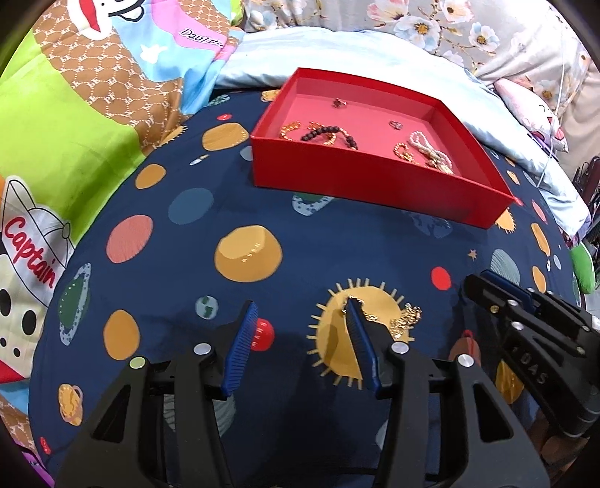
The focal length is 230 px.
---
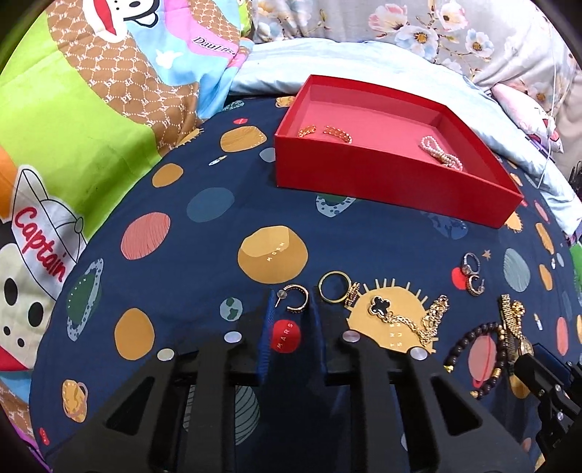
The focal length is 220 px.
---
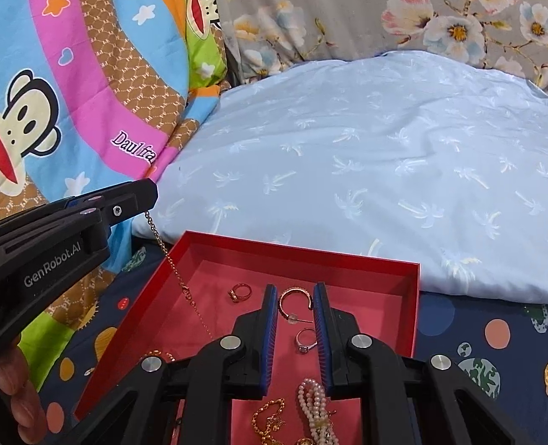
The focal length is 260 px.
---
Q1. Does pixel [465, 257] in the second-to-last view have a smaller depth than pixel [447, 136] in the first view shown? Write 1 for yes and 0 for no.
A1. 1

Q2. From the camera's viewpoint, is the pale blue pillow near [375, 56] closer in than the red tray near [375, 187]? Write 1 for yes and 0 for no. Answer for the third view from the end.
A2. 0

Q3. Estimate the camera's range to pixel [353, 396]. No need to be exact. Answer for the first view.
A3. 4 inches

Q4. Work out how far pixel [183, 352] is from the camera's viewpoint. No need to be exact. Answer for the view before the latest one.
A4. 3 inches

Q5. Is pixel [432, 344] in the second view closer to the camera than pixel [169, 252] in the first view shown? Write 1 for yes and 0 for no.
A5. 1

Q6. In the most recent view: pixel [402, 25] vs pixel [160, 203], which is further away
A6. pixel [402, 25]

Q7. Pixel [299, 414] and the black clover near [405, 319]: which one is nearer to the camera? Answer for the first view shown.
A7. pixel [299, 414]

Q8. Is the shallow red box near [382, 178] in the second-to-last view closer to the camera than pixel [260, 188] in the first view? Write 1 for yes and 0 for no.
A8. 1

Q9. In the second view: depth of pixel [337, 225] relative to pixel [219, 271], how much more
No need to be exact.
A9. 1 inch

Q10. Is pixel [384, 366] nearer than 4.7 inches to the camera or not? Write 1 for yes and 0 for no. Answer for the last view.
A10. 1

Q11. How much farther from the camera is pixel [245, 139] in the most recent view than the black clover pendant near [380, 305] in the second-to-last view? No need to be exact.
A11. 12 inches

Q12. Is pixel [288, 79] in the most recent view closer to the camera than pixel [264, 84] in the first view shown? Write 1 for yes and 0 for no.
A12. 0

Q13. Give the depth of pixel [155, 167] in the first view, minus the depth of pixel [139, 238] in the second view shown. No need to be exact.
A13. 2 inches

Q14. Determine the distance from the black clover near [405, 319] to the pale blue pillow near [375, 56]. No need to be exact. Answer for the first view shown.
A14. 28 inches

